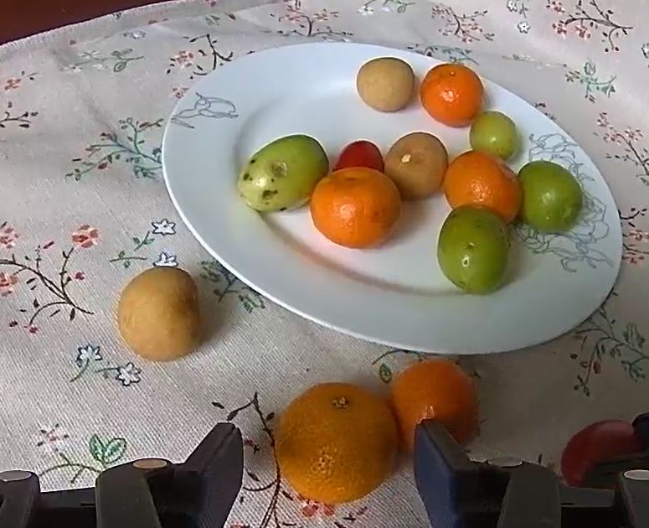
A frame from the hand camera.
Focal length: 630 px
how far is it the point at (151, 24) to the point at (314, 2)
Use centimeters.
Around 11.8cm.

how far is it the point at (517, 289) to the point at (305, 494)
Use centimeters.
Around 11.7cm.

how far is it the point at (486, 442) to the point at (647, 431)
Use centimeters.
Around 5.3cm.

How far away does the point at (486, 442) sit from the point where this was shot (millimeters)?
Around 189mm.

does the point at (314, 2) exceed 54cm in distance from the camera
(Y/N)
N.

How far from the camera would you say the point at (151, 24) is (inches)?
Around 13.3in.

